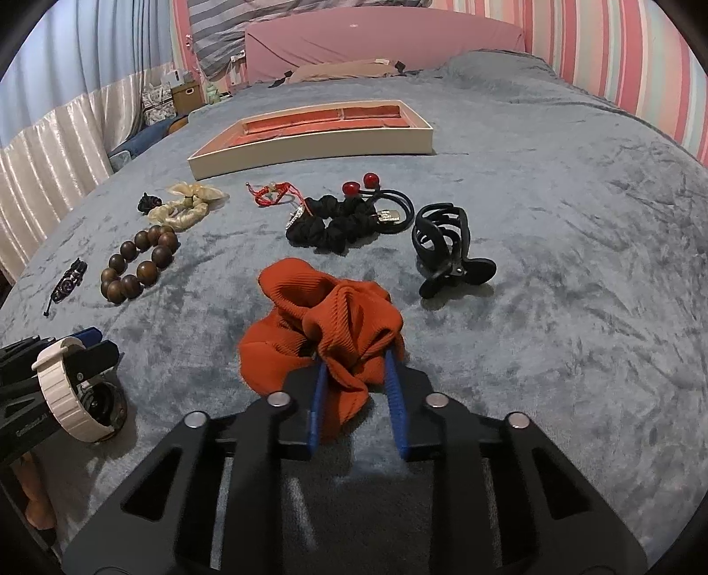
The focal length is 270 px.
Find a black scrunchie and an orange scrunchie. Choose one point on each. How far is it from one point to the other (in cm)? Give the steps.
Black scrunchie: at (352, 222), depth ≈ 18.3 cm
Orange scrunchie: at (352, 320), depth ≈ 11.1 cm
Offset in the image plane ≈ 5.6 cm
Depth offset = 18.3 − 11.1 = 7.2 cm
Distance = √(offset in the image plane² + depth offset²) = √(5.6² + 7.2²) = 9.1 cm
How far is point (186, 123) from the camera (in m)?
1.488
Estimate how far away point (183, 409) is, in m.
0.113
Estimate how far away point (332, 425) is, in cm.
9.7
